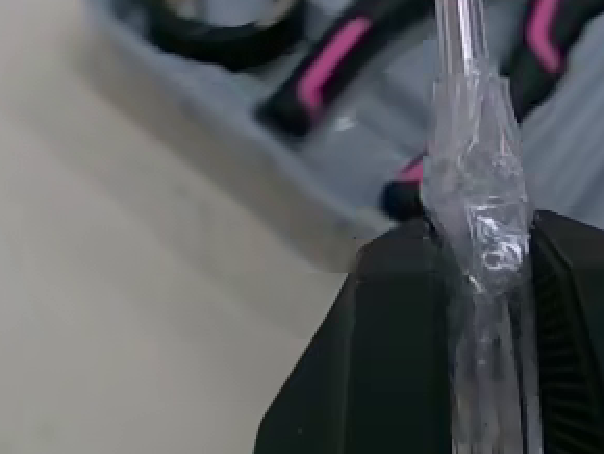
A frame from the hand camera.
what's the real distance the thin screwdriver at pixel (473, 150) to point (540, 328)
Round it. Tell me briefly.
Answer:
Best guess: 2 centimetres.
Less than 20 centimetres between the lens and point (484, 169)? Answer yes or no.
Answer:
yes
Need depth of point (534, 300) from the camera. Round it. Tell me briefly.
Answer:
Somewhere near 8 centimetres.
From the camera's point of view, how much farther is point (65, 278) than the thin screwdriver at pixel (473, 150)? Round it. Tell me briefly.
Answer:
11 centimetres.
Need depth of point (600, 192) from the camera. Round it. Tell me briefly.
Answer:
Close to 20 centimetres.
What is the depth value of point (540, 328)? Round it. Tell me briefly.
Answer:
8 centimetres from the camera.
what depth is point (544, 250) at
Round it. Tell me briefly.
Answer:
8 centimetres from the camera.
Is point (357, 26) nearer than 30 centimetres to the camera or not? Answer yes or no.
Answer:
yes
